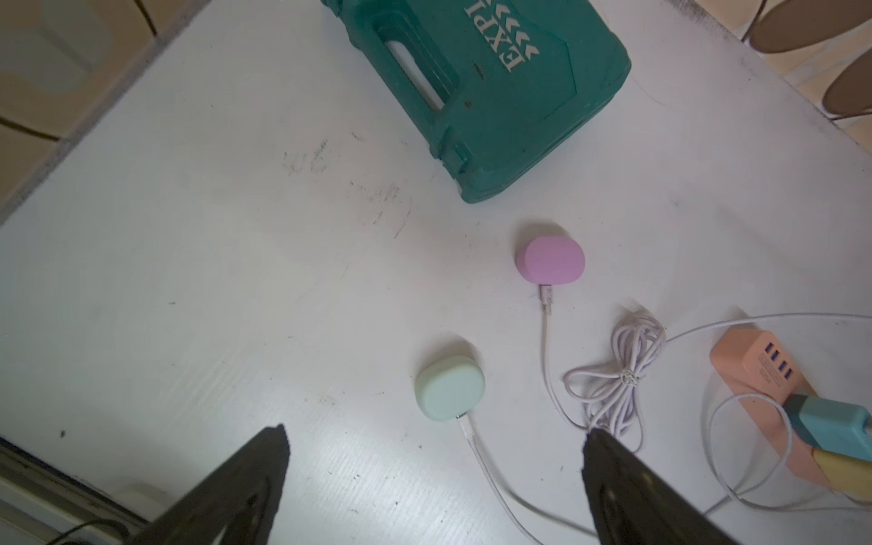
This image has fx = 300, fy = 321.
Q: how much do we shift the wrist sideways to center the fingers on the pink case at 551,260
Answer in metres. A rough figure will do.
A: right by 0.10 m
Q: Could you estimate how far the mint case at 451,388 is from the fingertips of the gripper, in metres? A rough figure will do.
A: around 0.17 m
Q: If the hand keeps moving straight where it points, how far until the fingertips are level with the pink case at 551,260, in metres? A rough figure will do.
A: around 0.18 m
